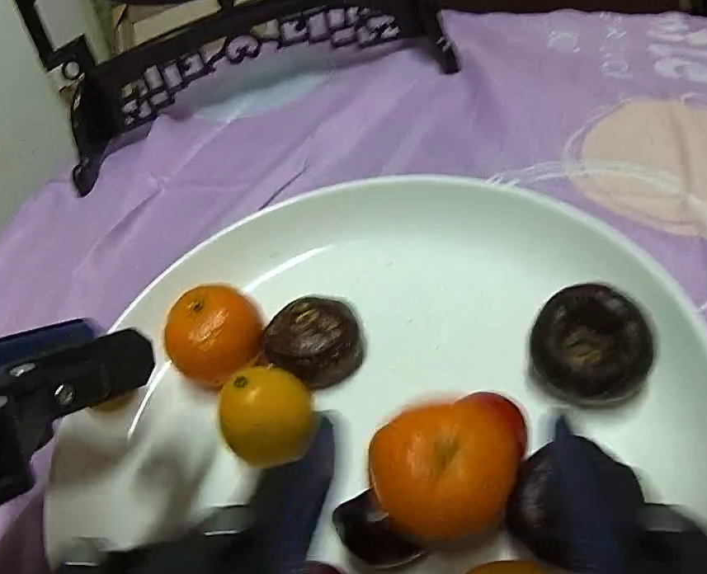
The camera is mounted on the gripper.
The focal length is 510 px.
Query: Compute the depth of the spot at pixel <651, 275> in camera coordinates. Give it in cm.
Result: 16.3 centimeters.
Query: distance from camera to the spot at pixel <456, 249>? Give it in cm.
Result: 22.7 centimeters.
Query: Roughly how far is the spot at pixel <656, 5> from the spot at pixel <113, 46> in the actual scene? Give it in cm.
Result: 145.3 centimeters.
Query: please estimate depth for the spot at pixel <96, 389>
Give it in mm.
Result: 131 millimeters.
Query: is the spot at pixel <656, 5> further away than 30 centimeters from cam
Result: Yes.
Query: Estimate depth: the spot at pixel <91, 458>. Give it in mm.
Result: 187 millimeters.
